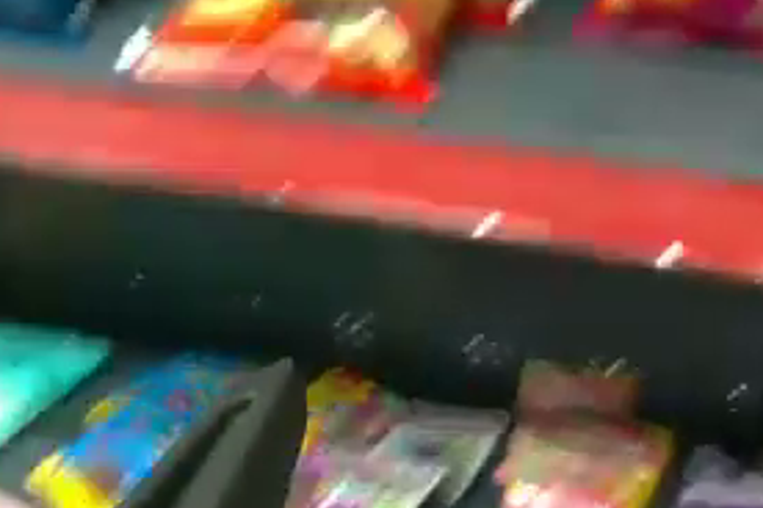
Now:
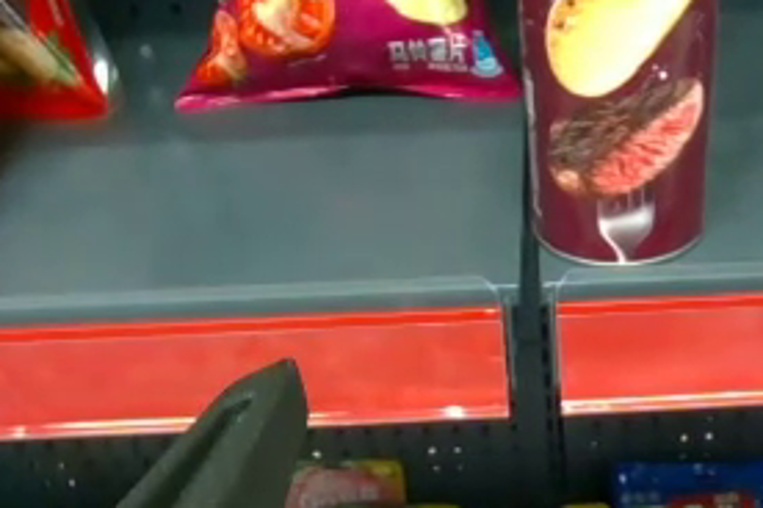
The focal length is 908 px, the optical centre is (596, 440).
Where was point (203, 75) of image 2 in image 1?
[601, 7]
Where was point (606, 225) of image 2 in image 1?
out of view
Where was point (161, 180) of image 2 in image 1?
[563, 74]
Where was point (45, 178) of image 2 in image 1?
[480, 58]
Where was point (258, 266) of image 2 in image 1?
[638, 134]
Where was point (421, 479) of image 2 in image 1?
[647, 401]
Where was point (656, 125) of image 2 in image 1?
out of view
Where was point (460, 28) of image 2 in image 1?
out of view
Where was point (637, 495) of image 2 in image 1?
out of view
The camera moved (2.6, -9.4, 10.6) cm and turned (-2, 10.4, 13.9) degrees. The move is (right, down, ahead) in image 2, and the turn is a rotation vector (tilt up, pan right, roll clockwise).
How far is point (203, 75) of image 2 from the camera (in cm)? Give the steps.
Same point in image 1: (601, 7)
Lens distortion: small
With the camera's turn undone = (601, 7) rotated by (2, -10.4, -13.9) degrees = (321, -12)
Parallax in x = 321 - 203 = 118 px
Pixels from centre = 321 - 596 = -275 px
Depth = (focal length * move right - pixels from centre * move ahead) / parallax = (908 * 2.6 - (-275) * 10.6) / 118 = (2360.8 - (-2915)) / 118 = 5275.8 / 118 = 44.7 cm
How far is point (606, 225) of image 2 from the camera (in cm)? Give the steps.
Same point in image 1: out of view, so can't triangulate
Depth ≈ 31.7 cm
